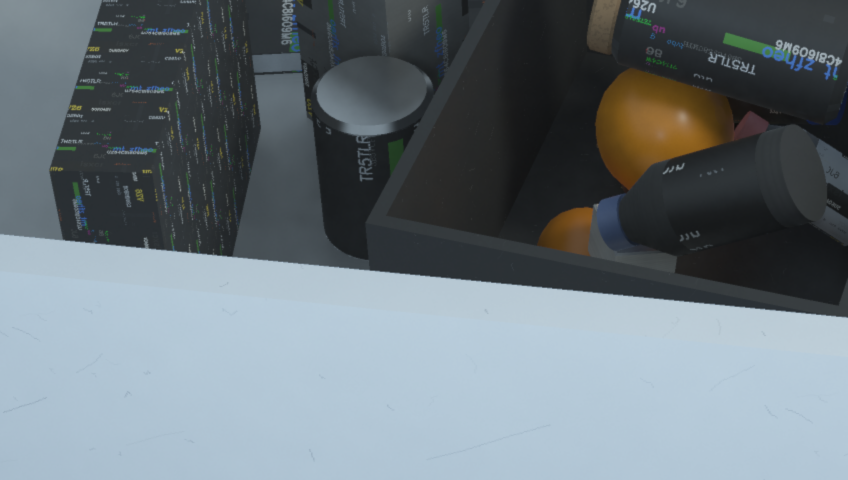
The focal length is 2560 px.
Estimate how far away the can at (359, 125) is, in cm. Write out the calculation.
Actual size ≈ 11.0 cm
Edge pixels: (323, 218), (387, 56)
Size in pixels = √((387 - 323)² + (218 - 56)²) = 174 px
Depth = focal length · actual size / size in pixels = 2560 · 11.0 / 174 = 161.8 cm
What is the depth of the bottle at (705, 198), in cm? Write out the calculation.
Actual size ≈ 12.7 cm
Edge pixels: (599, 228), (822, 167)
Size in pixels = √((822 - 599)² + (228 - 167)²) = 231 px
Depth = focal length · actual size / size in pixels = 2560 · 12.7 / 231 = 140.7 cm
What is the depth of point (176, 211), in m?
1.42
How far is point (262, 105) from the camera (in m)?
1.70
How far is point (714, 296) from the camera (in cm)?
130.2
